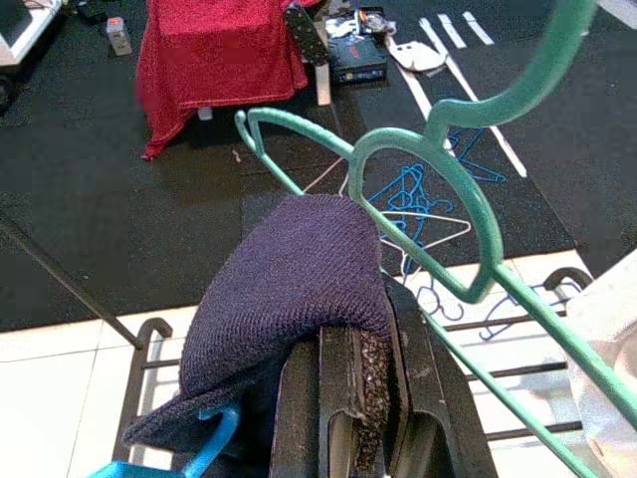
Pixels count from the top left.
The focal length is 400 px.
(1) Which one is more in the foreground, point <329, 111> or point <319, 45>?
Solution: point <319, 45>
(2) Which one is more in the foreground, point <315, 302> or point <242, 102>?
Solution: point <315, 302>
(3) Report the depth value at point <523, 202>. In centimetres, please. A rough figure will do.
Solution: 117 cm
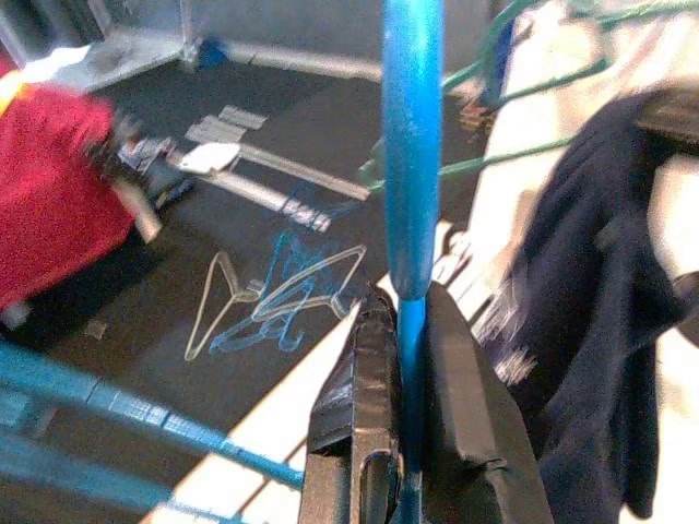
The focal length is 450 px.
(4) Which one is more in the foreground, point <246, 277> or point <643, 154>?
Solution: point <643, 154>
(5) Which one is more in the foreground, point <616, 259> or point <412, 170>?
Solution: point <412, 170>
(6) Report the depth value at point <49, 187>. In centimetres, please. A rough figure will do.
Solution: 107 cm
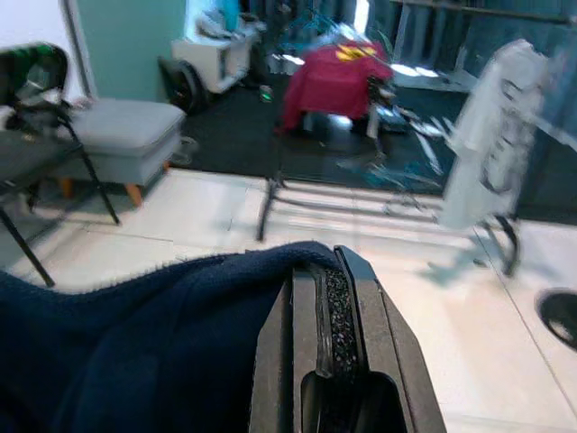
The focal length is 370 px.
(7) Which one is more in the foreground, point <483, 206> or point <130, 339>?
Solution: point <130, 339>
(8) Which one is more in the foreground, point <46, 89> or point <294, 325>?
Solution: point <294, 325>
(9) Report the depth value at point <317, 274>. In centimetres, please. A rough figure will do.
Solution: 9 cm
